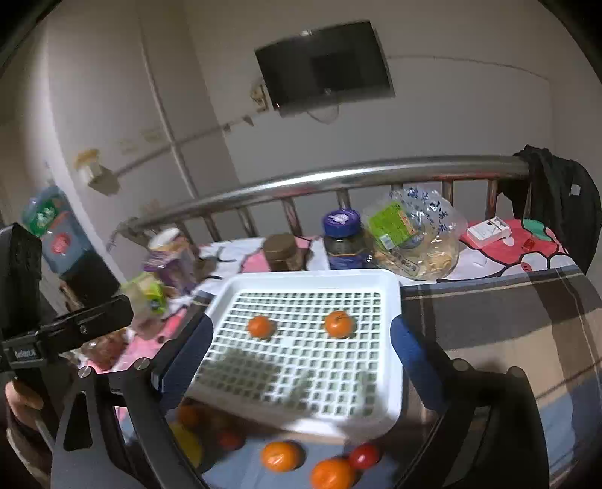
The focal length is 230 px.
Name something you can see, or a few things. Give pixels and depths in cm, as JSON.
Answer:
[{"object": "table", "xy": [489, 320], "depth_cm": 24.5}]

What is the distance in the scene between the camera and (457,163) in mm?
410

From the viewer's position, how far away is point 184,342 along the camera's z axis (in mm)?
84

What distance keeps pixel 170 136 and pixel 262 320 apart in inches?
51.49

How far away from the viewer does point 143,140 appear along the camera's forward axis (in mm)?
925

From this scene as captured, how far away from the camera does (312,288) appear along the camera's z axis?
39.8cm

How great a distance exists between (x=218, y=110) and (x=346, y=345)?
5.886ft

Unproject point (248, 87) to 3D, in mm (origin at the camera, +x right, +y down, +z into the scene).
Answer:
(-356, -1143, 1293)

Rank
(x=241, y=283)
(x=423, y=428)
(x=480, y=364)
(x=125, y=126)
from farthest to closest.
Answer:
(x=125, y=126) → (x=241, y=283) → (x=480, y=364) → (x=423, y=428)

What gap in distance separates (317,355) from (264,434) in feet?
0.434

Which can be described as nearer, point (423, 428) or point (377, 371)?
point (423, 428)

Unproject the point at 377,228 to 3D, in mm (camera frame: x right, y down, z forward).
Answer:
(131, -38, 372)

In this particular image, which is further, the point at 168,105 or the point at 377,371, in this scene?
the point at 168,105

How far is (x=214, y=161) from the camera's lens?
1.498m

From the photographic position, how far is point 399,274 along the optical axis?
376 mm

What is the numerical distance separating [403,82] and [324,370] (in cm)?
155.1

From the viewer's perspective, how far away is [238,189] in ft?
1.984

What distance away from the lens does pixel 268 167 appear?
1.662m
